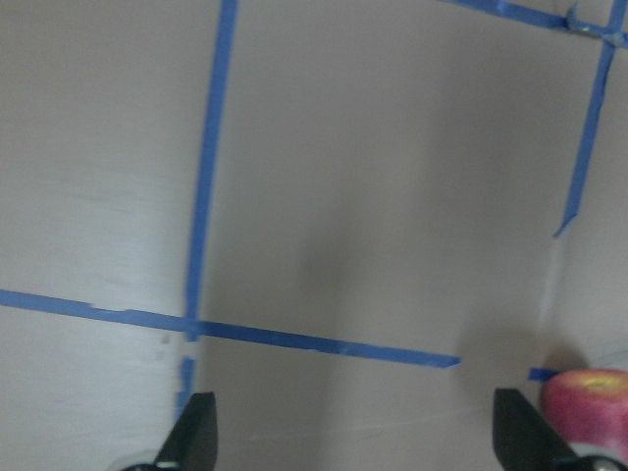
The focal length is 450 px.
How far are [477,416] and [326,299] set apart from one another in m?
0.139

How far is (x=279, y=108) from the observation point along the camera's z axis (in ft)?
0.933

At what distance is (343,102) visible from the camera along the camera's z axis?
0.287 metres

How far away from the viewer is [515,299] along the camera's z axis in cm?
31.3

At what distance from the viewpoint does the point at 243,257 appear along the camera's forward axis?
29.5cm

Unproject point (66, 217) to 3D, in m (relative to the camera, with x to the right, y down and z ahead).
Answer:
(-0.155, -0.012, 0.282)

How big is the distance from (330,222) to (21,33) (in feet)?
0.707

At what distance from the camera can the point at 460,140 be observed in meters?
0.296

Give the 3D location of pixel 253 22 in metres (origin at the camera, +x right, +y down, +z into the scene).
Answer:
(-0.038, -0.131, 0.276)

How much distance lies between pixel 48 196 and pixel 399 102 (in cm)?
22.7

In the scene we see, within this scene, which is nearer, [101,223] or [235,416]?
[101,223]

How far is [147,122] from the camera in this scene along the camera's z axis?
0.915ft

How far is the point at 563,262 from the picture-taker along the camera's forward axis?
0.313 meters

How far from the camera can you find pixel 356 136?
29.1 centimetres

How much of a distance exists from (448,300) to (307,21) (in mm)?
202

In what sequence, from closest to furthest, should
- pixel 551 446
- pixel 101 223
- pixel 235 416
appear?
pixel 551 446 → pixel 101 223 → pixel 235 416

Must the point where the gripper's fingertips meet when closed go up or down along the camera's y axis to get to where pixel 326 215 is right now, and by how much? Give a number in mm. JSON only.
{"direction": "up", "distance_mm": 72}

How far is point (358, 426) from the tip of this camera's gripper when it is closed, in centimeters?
17.3

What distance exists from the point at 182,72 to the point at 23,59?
0.303 feet

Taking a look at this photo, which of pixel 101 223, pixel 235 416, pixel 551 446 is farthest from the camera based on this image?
pixel 235 416

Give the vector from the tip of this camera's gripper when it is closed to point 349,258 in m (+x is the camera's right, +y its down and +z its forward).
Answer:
(0.009, -0.043, 0.140)

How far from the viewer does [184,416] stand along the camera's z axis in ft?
0.422

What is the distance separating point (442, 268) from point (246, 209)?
5.34 inches

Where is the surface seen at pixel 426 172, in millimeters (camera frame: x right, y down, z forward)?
(72, -43, 297)

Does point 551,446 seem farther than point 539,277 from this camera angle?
No

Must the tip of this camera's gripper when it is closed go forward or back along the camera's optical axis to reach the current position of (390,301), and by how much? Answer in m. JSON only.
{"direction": "forward", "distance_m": 0.146}
